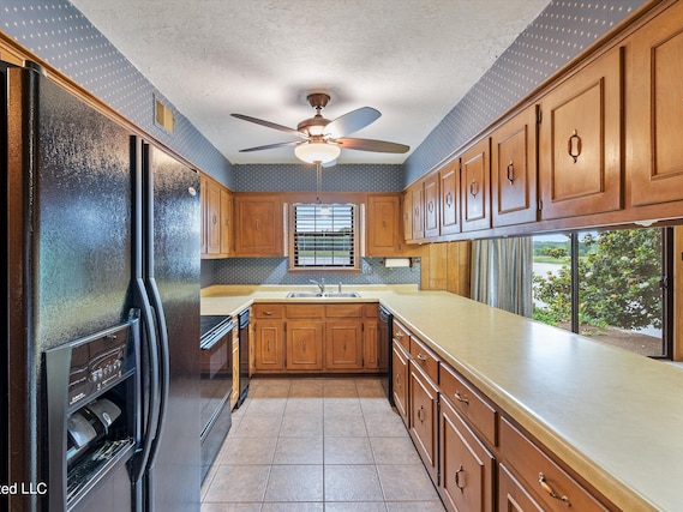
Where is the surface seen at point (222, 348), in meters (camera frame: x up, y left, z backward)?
(-0.68, 0.88, -2.62)

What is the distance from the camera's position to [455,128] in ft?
9.44

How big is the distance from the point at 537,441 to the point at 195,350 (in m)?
1.34

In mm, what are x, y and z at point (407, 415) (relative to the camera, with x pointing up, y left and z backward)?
(-1215, -498, -2776)

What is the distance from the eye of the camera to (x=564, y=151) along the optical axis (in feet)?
5.14

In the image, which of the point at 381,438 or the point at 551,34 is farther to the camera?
the point at 381,438

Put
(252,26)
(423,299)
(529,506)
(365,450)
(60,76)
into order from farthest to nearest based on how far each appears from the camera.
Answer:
(423,299), (365,450), (252,26), (60,76), (529,506)

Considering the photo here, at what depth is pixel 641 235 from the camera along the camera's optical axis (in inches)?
161

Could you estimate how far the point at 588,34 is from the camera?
1446mm

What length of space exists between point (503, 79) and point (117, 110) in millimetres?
2181

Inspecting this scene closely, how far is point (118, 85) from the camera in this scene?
1.97m

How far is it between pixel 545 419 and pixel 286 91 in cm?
239

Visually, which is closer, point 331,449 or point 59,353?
point 59,353

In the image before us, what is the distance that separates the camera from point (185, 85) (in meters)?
2.41

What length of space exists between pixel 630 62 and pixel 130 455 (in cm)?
201

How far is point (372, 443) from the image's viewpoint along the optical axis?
106 inches

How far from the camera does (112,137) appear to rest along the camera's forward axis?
986mm

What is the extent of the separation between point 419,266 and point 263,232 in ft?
6.76

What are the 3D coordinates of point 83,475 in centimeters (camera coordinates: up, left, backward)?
(-54, 63, -86)

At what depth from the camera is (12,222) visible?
0.70 metres

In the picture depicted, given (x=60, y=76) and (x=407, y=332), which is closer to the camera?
(x=60, y=76)

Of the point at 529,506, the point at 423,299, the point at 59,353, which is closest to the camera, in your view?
the point at 59,353

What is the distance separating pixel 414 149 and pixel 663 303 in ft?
9.26
